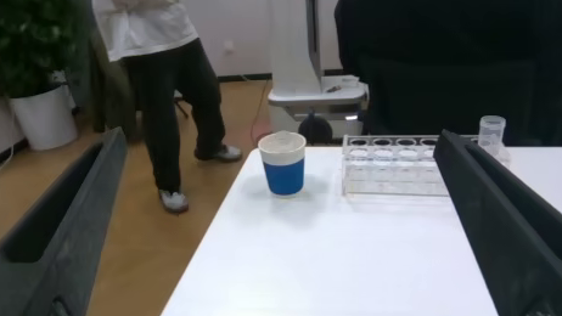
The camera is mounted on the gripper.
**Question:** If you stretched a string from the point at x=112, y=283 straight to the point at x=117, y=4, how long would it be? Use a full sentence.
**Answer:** A string stretched from the point at x=112, y=283 to the point at x=117, y=4 would measure 111.7 cm.

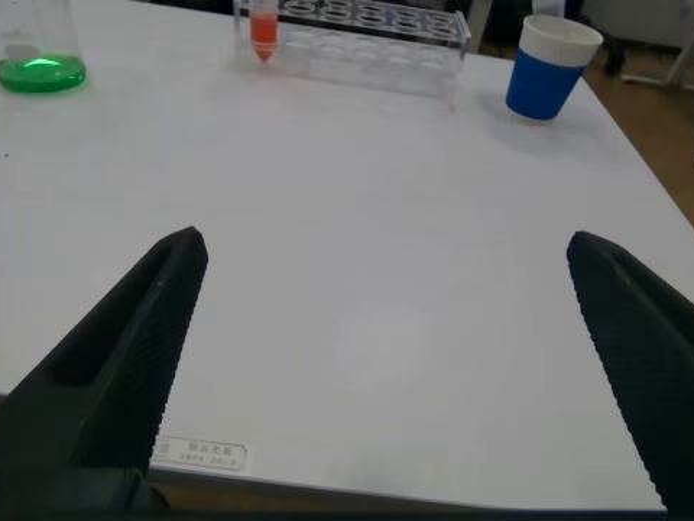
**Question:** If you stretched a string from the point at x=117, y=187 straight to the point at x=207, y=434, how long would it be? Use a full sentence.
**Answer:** A string stretched from the point at x=117, y=187 to the point at x=207, y=434 would measure 20.9 cm.

